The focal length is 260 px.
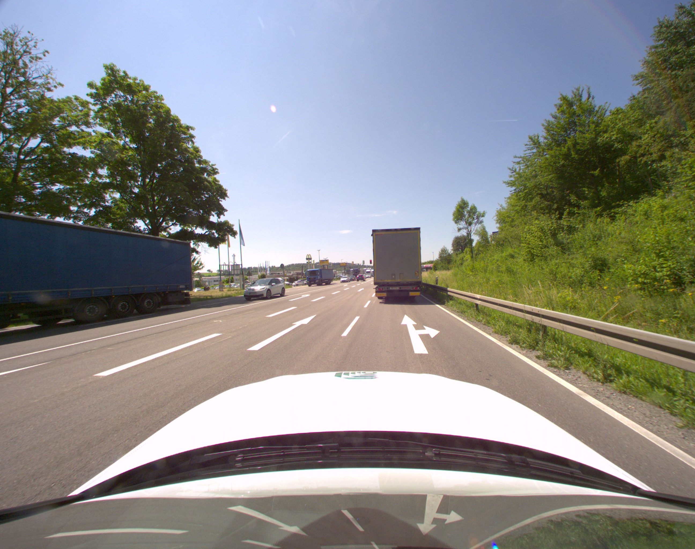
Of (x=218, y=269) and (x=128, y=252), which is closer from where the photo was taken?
(x=128, y=252)

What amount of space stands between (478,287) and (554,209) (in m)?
15.6

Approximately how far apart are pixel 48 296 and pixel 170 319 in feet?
13.1

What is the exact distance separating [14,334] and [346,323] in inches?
454

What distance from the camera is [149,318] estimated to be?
11345 mm

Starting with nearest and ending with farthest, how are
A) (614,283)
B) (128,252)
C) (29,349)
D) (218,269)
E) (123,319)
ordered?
1. (29,349)
2. (614,283)
3. (123,319)
4. (128,252)
5. (218,269)

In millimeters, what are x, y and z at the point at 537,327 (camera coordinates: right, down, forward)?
(3568, 1032, 5019)

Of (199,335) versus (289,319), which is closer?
(199,335)

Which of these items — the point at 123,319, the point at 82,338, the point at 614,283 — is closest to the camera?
the point at 82,338

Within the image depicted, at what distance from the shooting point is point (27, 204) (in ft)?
55.3

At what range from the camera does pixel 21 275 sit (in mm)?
8822

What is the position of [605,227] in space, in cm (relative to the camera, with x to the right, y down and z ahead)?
(1550, -273, 1590)

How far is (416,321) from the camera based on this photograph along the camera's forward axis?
8.24 meters

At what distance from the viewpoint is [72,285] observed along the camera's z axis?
10.3m

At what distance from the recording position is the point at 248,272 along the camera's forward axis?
3350 cm

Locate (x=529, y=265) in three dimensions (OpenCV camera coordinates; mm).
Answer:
(10805, -451, 15844)

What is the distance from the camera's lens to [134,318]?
11.6 meters

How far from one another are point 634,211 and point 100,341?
70.9 feet

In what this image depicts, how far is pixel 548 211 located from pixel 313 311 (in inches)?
1123

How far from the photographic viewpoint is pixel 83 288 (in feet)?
34.9

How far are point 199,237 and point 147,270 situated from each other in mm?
12671

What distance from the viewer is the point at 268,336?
664 centimetres

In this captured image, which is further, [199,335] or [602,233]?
[602,233]
